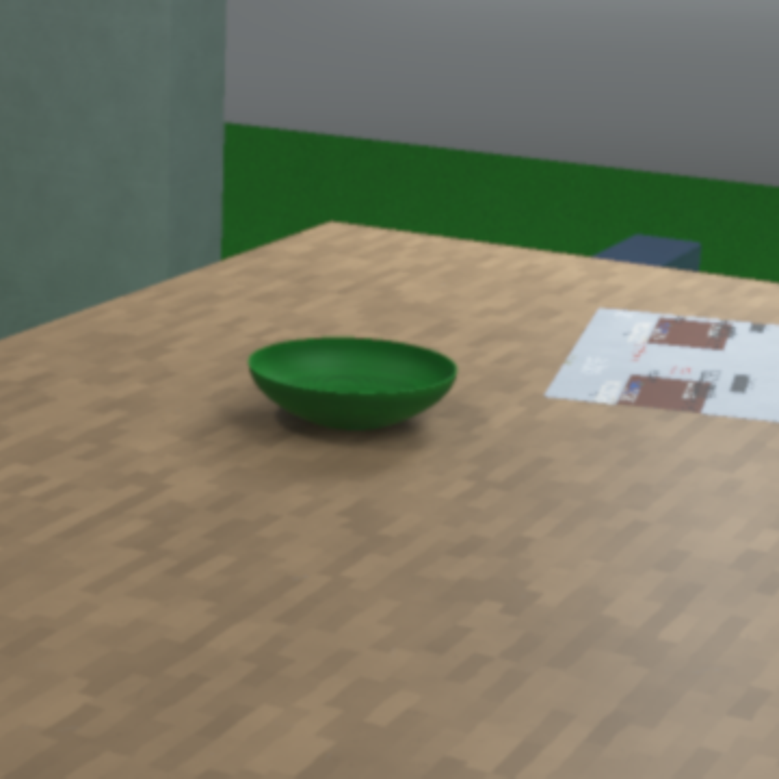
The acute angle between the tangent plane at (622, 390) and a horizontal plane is 0 degrees.
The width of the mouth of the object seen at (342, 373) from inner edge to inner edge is 11 cm.
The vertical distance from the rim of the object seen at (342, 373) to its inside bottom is 2 cm.
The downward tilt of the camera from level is 16 degrees.
